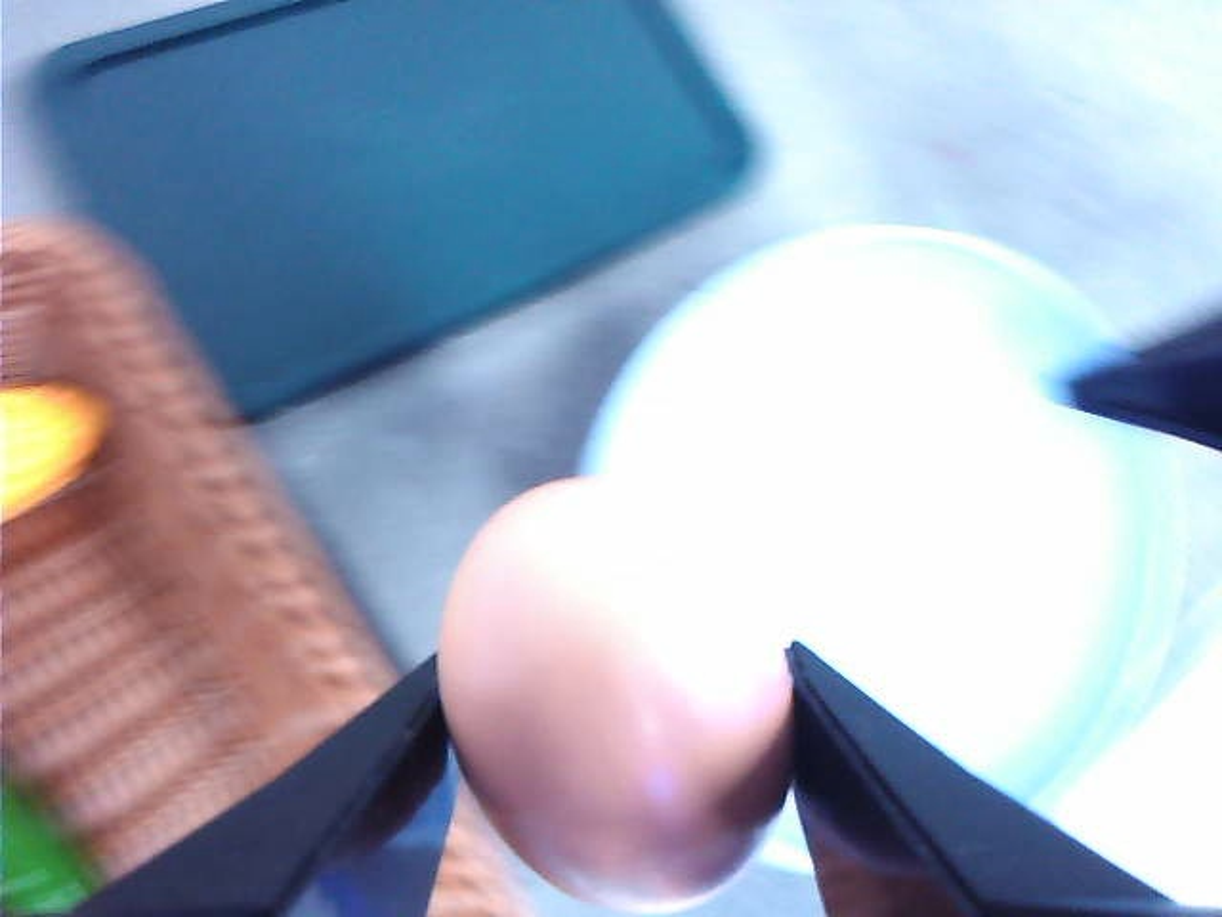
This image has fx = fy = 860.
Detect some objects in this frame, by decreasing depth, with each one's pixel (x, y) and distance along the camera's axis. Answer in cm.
- dark green tray: [321, 191]; 34.5 cm
- white object: [888, 440]; 29.6 cm
- brown woven basket: [176, 637]; 28.3 cm
- yellow object: [50, 432]; 26.9 cm
- green object: [41, 872]; 23.8 cm
- black plastic part: [1173, 386]; 23.6 cm

